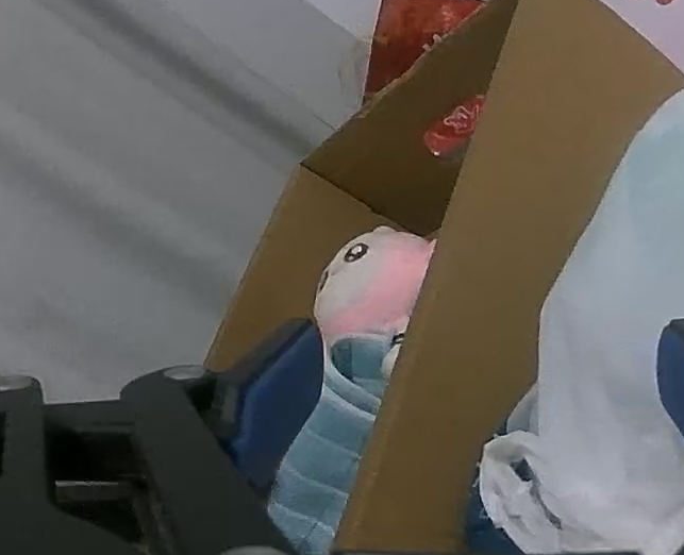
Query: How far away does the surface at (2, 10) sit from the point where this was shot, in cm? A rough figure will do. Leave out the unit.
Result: 154
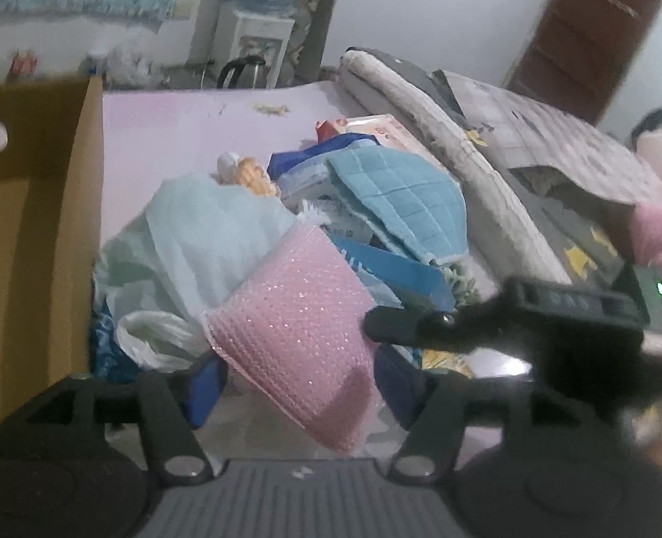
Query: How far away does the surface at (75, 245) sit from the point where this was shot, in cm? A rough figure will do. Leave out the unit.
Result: 17
